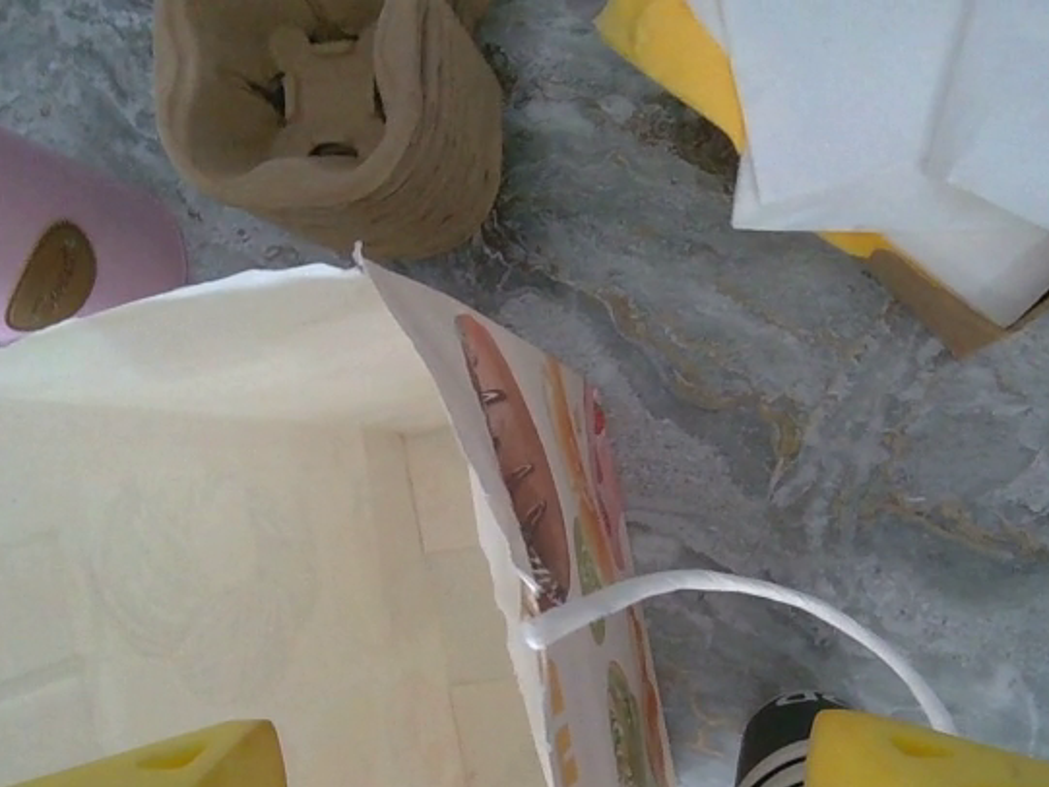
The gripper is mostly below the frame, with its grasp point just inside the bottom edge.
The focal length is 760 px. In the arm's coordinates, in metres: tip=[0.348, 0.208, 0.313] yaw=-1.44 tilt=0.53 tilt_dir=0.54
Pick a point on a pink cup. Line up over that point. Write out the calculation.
Pink cup: pixel (12, 233)
Where the gripper would land: (680, 559)
Gap right in the image ≈ -0.275 m
Gap up in the image ≈ 0.153 m
Image right, in the arm's axes = (cos(yaw), sin(yaw)) = (cos(-1.44), sin(-1.44)) = (0.130, -0.991)
Image up, in the arm's axes = (-sin(yaw), cos(yaw)) = (0.991, 0.130)
Move = gap right * image right + gap up * image up = -0.275 * (0.130, -0.991) + 0.153 * (0.991, 0.130) = (0.116, 0.292) m
New position = tip + move = (0.348, 0.208) + (0.116, 0.292) = (0.464, 0.500) m
Distance to move = sqrt(0.116^2 + 0.292^2) = 0.314 m
Lined up already (within 0.02 m)? 0.314 >= 0.02, so no
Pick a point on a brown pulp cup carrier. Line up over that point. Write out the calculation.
Brown pulp cup carrier: pixel (332, 117)
Where the gripper would land: (680, 559)
Gap right in the image ≈ -0.130 m
Gap up in the image ≈ 0.192 m
Image right, in the arm's axes = (cos(yaw), sin(yaw)) = (cos(-1.44), sin(-1.44)) = (0.130, -0.991)
Image up, in the arm's axes = (-sin(yaw), cos(yaw)) = (0.991, 0.130)
Move = gap right * image right + gap up * image up = -0.130 * (0.130, -0.991) + 0.192 * (0.991, 0.130) = (0.173, 0.154) m
New position = tip + move = (0.348, 0.208) + (0.173, 0.154) = (0.521, 0.362) m
Distance to move = sqrt(0.173^2 + 0.154^2) = 0.232 m
Lined up already (within 0.02 m)? 0.232 >= 0.02, so no
